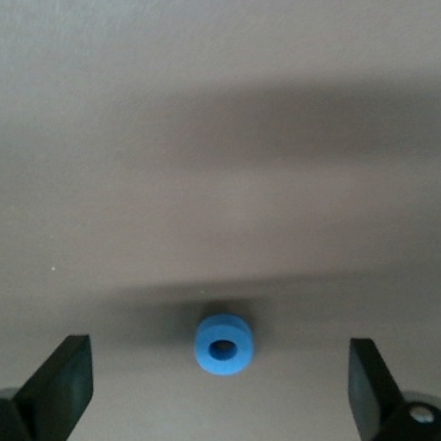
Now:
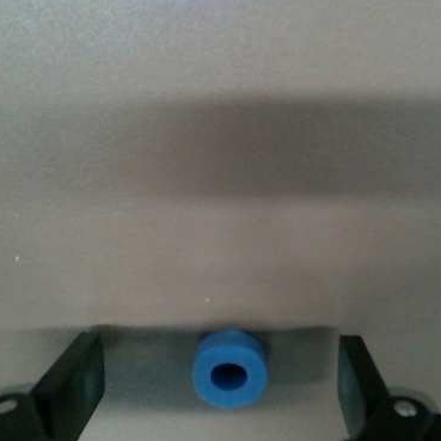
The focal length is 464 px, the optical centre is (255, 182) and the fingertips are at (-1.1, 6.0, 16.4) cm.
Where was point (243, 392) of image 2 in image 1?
[235, 361]
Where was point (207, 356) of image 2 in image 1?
[205, 335]
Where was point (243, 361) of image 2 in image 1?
[234, 338]
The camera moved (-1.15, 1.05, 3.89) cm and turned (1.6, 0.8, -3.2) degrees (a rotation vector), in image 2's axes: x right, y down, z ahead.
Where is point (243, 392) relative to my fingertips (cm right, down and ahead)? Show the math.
Same point in image 1: (235, 361)
Lens distortion: small
Corrected for the turn = (235, 361) rotated by (-1.6, -0.8, 3.2) degrees = (218, 375)
Disparity in x = 218 - 243 = -25 px
Pixels from centre = 218 - 255 = -37 px
Depth = (focal length * move right - pixels from centre * move ahead) / disparity = (464 * (-1.15) - (-37) * 3.89) / (-25) = (-533.6 - (-143.93)) / (-25) = -389.67 / (-25) = 15.6 cm
Right of the camera = (x - centre x) * depth / focal length = (243 - 255) * 15.6 / 464 = -0.4 cm
Down from the camera = (y - centre y) * depth / focal length = (392 - 182) * 15.6 / 464 = 7.1 cm
Offset = (right, down, depth) - fingertips = (-0.4, 7.1, 15.6) - (-1.1, 6.0, 16.4) = (0.7, 1.1, -0.8) cm
Would closing now pinch that exact spot? maybe
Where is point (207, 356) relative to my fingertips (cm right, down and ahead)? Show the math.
Same point in image 1: (205, 335)
Lens distortion: small
Corrected for the turn = (205, 335) rotated by (-1.6, -0.8, 3.2) degrees = (189, 347)
Disparity in x = 189 - 207 = -18 px
Pixels from centre = 189 - 255 = -66 px
Depth = (focal length * move right - pixels from centre * move ahead) / disparity = (464 * (-1.15) - (-66) * 3.89) / (-18) = (-533.6 - (-256.74)) / (-18) = -276.86 / (-18) = 15.4 cm
Right of the camera = (x - centre x) * depth / focal length = (207 - 255) * 15.4 / 464 = -1.6 cm
Down from the camera = (y - centre y) * depth / focal length = (356 - 182) * 15.4 / 464 = 5.8 cm
Offset = (right, down, depth) - fingertips = (-1.6, 5.8, 15.4) - (-1.1, 6.0, 16.4) = (-0.5, -0.2, -1.0) cm
Would closing now pinch that exact spot? yes
